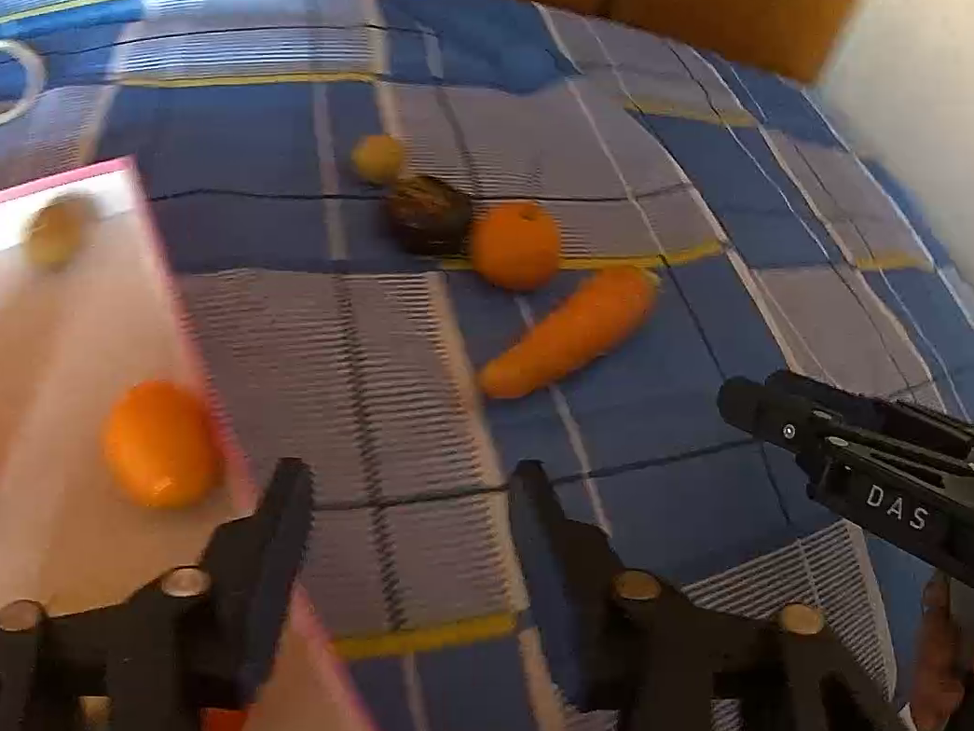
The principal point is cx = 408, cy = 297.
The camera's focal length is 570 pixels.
Hey, could you tell me where the carrot sits relative to the gripper camera? Give me x, y, z in mm, with the axes defined as x right, y down, z forward. Answer: (81, -5, 225)
